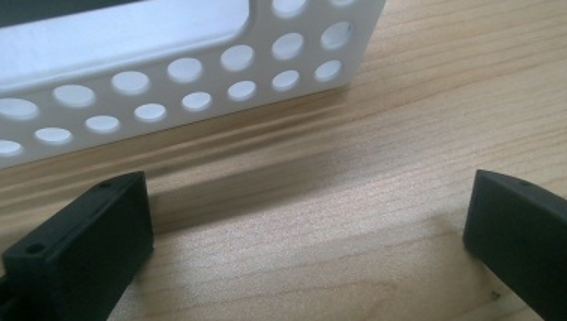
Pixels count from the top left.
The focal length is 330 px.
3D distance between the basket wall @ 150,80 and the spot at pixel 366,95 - 8 centimetres
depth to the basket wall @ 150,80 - 8 centimetres
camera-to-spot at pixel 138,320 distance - 9 centimetres
